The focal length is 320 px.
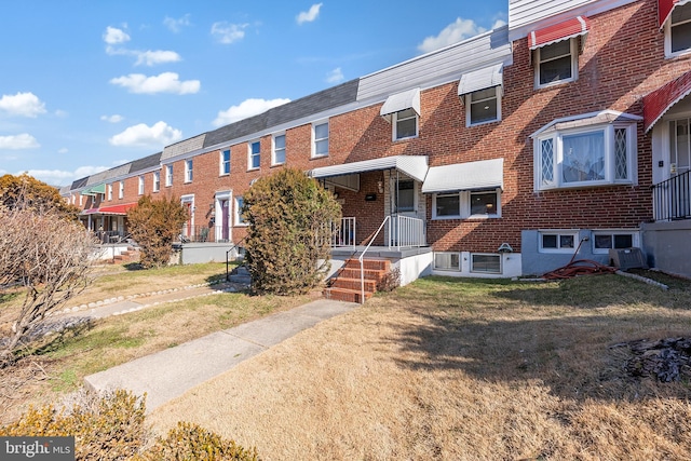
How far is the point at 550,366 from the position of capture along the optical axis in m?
3.16

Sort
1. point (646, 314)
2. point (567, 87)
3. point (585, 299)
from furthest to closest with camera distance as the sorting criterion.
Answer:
point (567, 87)
point (585, 299)
point (646, 314)

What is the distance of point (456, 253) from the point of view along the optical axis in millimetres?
10570

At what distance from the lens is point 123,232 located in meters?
27.5

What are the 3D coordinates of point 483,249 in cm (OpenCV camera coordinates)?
(436, 62, 1010)

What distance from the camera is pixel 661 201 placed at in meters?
7.58

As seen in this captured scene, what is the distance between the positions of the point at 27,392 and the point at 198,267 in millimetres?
10819

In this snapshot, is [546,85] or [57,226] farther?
[546,85]

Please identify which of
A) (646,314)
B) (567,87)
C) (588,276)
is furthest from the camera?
(567,87)

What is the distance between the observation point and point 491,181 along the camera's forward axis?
930 centimetres

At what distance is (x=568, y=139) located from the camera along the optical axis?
8.60 metres

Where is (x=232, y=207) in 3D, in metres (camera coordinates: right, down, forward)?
(-6.56, -1.32, 18.55)

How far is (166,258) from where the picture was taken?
14.5 m

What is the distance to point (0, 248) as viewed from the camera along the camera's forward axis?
379 centimetres

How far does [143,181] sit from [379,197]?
73.9 feet

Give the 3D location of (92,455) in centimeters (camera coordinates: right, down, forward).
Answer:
(-156, 138, 196)

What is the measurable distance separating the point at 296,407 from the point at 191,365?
192 centimetres

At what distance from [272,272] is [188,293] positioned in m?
3.15

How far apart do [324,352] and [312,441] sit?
1696 millimetres

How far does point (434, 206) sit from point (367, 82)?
609 centimetres

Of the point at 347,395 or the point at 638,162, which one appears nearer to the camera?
the point at 347,395

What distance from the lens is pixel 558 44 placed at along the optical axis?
9.20m

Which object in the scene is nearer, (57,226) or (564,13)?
(57,226)
